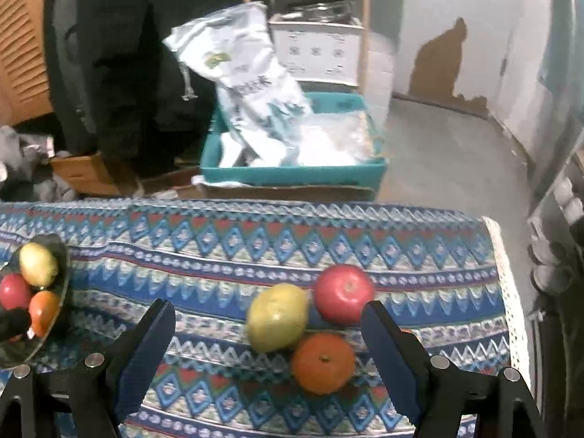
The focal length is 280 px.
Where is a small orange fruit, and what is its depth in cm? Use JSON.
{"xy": [323, 362], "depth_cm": 24.1}
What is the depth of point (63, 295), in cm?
28.2
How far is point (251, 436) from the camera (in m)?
0.235
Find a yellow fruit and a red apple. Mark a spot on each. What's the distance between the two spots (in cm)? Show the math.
Yellow fruit: pixel (278, 313), depth ≈ 26.7 cm
Red apple: pixel (343, 289), depth ≈ 28.1 cm
Offset in the image plane ≈ 7.2 cm
Depth offset = 28.1 − 26.7 = 1.4 cm
Straight-line distance = √(offset in the image plane² + depth offset²) = √(7.2² + 1.4²) = 7.3 cm
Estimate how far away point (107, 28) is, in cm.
37.7
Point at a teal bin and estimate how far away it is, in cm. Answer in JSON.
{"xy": [369, 174], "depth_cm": 48.9}
